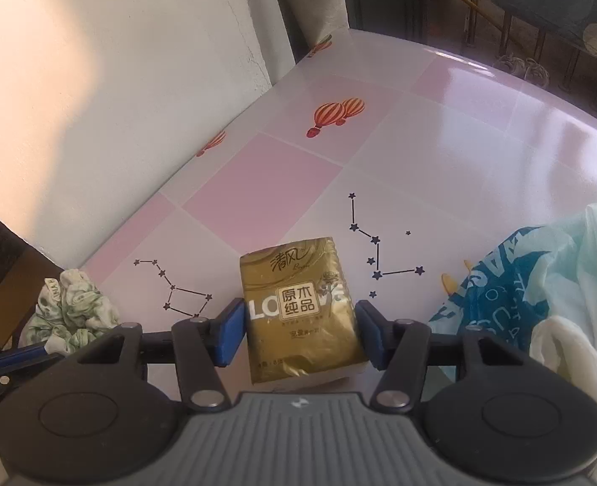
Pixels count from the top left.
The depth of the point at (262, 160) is 26 cm.
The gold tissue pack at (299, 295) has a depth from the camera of 13 cm.
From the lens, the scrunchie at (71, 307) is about 19 cm away.
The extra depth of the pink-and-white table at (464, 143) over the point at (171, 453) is 18 cm.
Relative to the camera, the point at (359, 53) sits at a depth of 31 cm.
